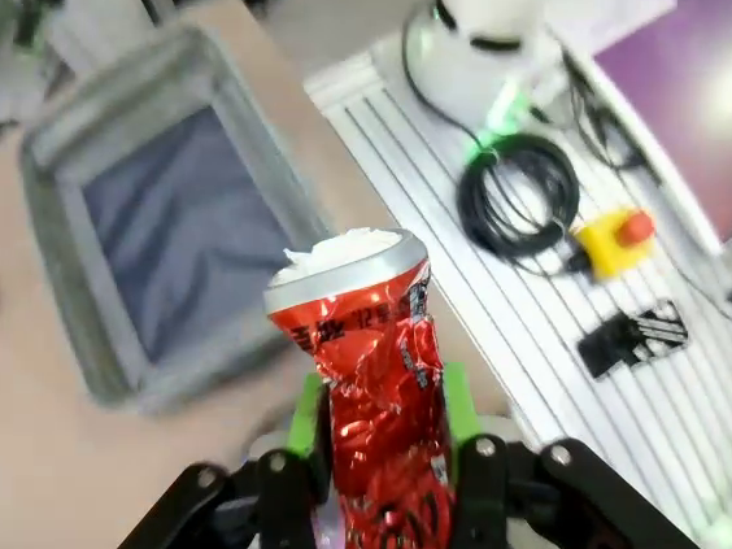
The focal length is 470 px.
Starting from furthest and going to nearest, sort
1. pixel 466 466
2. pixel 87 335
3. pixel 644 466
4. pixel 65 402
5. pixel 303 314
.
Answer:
pixel 644 466
pixel 65 402
pixel 87 335
pixel 303 314
pixel 466 466

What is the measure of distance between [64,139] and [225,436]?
32.2 centimetres

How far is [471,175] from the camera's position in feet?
1.786

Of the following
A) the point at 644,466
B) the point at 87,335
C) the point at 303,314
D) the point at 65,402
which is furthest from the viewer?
the point at 644,466

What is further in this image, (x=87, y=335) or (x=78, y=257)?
(x=78, y=257)

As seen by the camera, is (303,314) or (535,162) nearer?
(303,314)

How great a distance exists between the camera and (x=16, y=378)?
380mm

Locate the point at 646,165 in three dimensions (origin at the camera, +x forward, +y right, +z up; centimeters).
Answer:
(57.7, 40.1, 15.6)

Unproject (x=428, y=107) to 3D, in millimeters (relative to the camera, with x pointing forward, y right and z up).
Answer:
(573, 80, 214)

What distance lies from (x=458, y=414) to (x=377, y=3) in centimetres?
167.6

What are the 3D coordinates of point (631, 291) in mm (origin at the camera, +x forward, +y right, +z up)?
(539, 341, -21)

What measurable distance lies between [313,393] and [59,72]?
1.997 metres

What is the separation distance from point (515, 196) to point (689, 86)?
1.057 ft

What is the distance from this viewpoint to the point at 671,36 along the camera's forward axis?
0.520 meters

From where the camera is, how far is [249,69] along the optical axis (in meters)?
0.459

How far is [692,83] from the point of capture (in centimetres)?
51.2

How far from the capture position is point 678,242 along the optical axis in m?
0.554

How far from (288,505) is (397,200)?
49.6 centimetres

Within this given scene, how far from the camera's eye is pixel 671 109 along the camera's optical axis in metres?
0.523

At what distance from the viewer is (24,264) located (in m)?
0.408

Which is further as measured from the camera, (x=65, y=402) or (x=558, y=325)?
(x=558, y=325)

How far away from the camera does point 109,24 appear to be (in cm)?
127.1

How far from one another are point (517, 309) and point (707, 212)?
0.303 m
